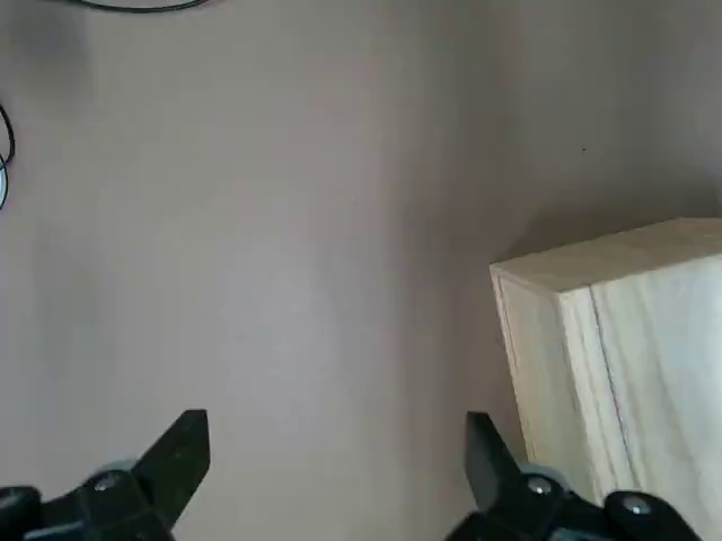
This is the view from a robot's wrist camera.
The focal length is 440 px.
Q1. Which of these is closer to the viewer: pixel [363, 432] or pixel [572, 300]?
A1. Pixel [572, 300]

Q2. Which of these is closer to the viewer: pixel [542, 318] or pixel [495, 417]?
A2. Pixel [542, 318]

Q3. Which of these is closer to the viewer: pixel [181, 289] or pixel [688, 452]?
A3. Pixel [688, 452]

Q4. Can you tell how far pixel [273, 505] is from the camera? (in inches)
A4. 24.6in

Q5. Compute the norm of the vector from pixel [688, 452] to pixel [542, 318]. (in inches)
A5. 6.6in

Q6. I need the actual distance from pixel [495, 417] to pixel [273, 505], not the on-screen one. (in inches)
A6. 13.4in

